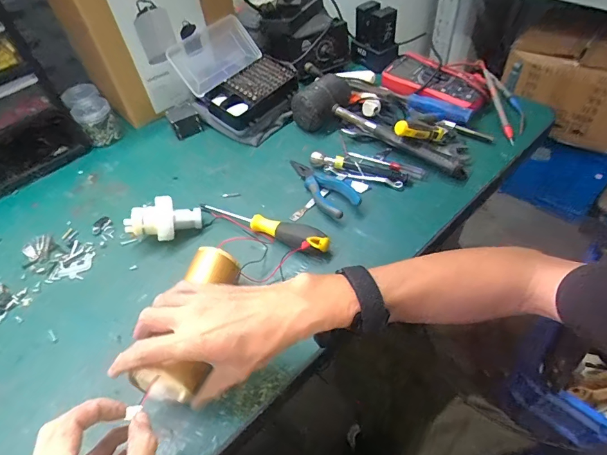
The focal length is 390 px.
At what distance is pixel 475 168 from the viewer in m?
0.576

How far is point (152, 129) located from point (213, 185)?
18.8cm

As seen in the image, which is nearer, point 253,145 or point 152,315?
point 152,315

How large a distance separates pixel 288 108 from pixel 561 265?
1.540ft

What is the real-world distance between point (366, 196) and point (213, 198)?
0.232m

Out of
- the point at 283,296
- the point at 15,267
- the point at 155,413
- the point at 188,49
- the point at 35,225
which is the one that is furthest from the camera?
the point at 188,49

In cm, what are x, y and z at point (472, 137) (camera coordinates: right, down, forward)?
(26.0, -13.8, 59.8)

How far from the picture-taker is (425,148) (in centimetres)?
57.7

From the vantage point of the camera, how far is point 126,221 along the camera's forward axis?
51.9cm

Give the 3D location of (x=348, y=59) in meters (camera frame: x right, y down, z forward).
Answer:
(0.087, -0.324, 0.750)

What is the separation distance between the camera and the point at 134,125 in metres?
0.719

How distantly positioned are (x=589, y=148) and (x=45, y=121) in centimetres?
136.0

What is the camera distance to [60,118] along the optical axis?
0.640m

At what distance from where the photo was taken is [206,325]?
1.106 ft

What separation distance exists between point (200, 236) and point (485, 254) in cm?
35.7

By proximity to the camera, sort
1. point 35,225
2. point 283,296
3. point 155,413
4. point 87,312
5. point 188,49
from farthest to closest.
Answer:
1. point 188,49
2. point 35,225
3. point 87,312
4. point 155,413
5. point 283,296

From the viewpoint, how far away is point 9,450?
387mm

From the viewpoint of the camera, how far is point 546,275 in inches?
14.07

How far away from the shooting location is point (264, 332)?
333 millimetres

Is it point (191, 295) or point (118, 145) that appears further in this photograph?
point (118, 145)

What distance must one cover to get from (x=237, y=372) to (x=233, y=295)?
0.221 ft

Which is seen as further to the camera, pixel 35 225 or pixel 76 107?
pixel 76 107

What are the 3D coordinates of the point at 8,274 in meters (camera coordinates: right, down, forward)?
(-0.398, 0.064, 0.525)
